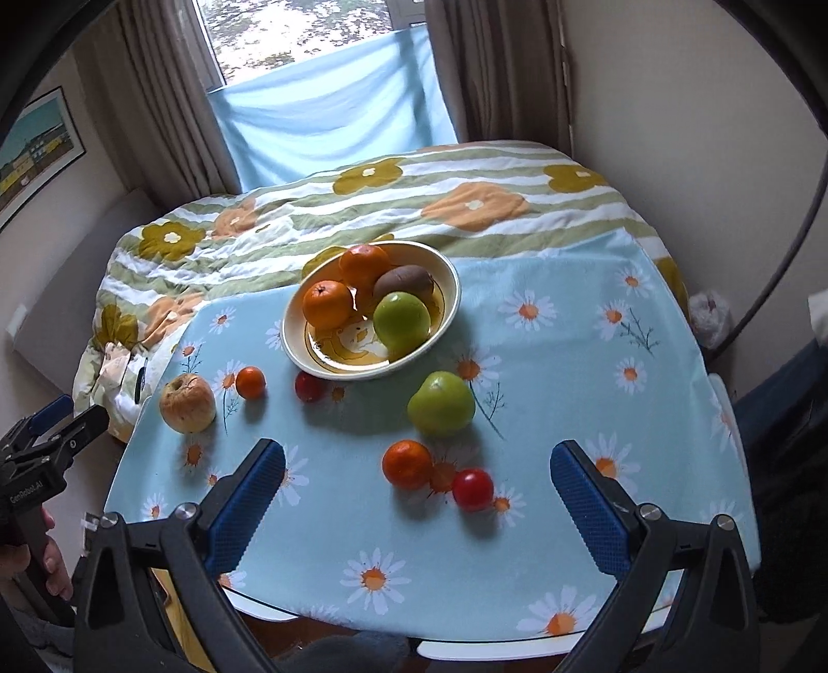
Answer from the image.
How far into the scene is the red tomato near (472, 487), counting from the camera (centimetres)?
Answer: I'd say 20.9 centimetres.
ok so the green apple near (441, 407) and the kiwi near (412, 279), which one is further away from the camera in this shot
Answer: The kiwi, it's more distant.
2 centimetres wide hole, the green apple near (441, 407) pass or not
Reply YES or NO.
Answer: NO
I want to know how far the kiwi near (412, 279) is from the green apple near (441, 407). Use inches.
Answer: It's about 6.0 inches.
